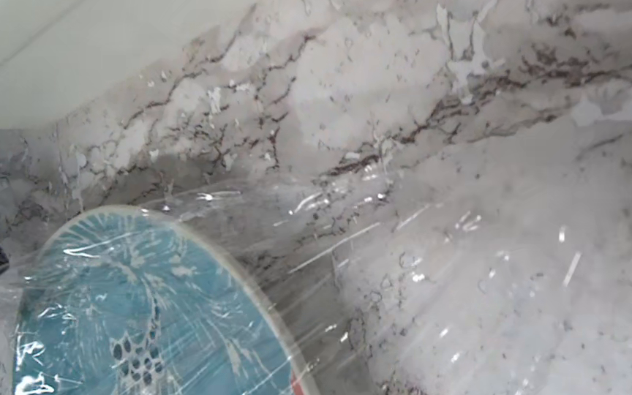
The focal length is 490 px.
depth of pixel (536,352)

I'd say 143 mm.

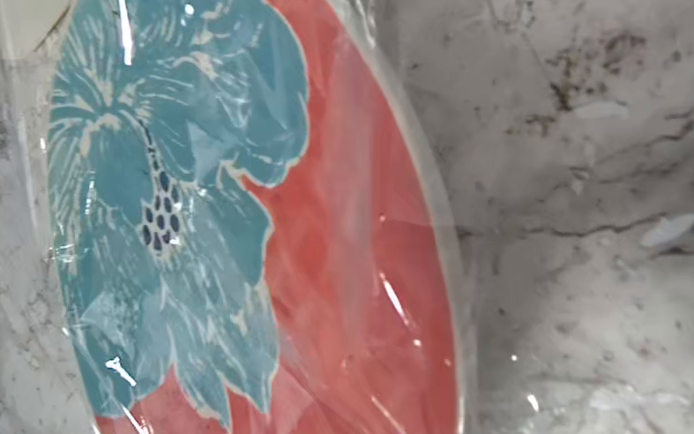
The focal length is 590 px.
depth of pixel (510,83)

I'd say 130 mm.

